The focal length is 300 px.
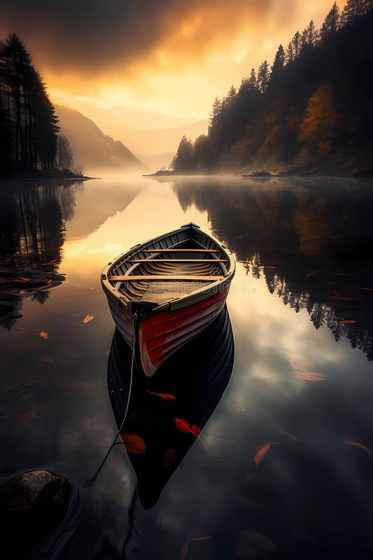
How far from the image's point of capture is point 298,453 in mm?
3439

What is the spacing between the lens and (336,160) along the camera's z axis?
54.6 m

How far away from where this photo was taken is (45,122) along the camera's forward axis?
184ft

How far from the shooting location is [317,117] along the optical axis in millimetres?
61062

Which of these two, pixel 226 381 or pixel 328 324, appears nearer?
pixel 226 381

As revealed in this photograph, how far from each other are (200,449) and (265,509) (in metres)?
0.91

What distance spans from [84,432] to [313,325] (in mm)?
4960

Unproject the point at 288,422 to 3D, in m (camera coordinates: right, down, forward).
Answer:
(1.31, 1.83, 3.88)

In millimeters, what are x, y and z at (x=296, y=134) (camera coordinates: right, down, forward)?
(24062, -31653, 65875)

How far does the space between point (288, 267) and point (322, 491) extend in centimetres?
829

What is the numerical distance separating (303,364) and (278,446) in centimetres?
193

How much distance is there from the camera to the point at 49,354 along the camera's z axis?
17.6ft

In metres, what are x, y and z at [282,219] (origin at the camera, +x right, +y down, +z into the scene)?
(6.48, -4.09, 20.39)

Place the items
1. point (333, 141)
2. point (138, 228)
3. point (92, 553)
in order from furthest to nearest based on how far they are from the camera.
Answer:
point (333, 141) > point (138, 228) > point (92, 553)

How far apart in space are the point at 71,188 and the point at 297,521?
56.4 m

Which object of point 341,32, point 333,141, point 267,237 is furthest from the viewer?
point 341,32

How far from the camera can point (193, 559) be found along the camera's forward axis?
2.44 metres

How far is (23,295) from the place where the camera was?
792 cm

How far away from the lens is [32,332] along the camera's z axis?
6.09 metres

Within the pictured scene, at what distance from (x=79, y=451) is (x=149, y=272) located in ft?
15.7

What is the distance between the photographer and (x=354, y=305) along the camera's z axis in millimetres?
7375

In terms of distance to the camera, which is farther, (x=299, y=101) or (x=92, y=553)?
(x=299, y=101)
